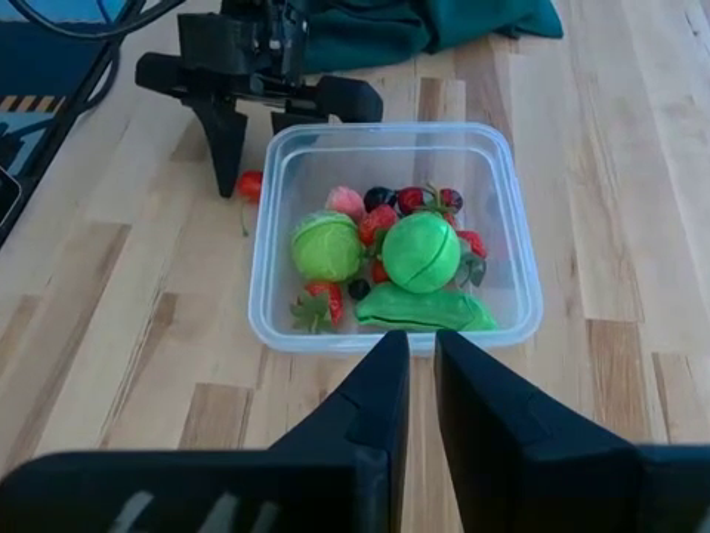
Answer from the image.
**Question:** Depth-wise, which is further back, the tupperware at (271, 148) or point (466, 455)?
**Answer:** tupperware at (271, 148)

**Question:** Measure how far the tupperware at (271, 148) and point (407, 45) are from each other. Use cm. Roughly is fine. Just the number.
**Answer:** 21

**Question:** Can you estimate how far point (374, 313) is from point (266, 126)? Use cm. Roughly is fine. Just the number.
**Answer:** 22

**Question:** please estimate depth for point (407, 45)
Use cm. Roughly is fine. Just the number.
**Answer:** 48

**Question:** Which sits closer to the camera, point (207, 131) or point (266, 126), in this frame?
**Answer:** point (207, 131)

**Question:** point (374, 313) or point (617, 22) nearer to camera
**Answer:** point (374, 313)

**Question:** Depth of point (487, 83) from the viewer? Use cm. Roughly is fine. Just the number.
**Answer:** 46

